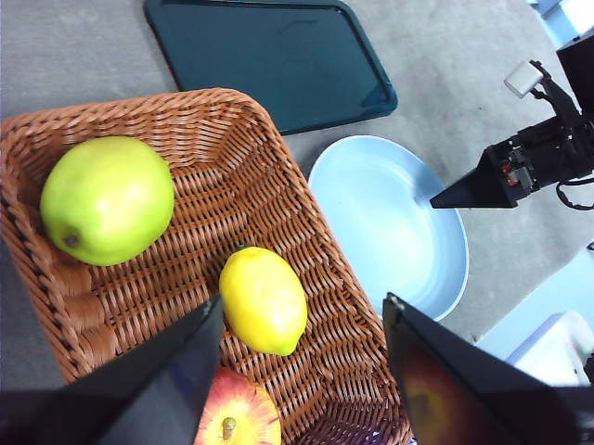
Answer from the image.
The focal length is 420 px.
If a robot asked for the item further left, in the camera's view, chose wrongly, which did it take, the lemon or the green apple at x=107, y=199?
the lemon
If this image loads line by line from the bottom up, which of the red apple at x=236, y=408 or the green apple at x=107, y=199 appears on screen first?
the red apple
